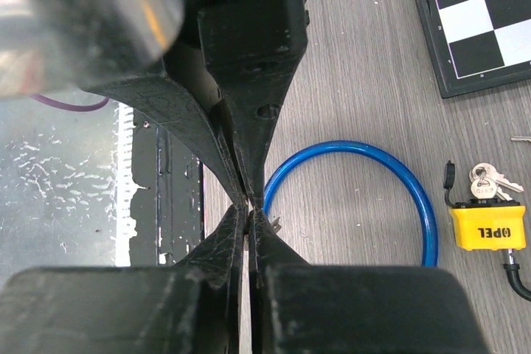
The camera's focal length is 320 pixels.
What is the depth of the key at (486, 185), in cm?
27.8
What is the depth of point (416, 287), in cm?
3.3
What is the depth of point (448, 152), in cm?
29.4
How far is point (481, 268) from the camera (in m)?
0.271
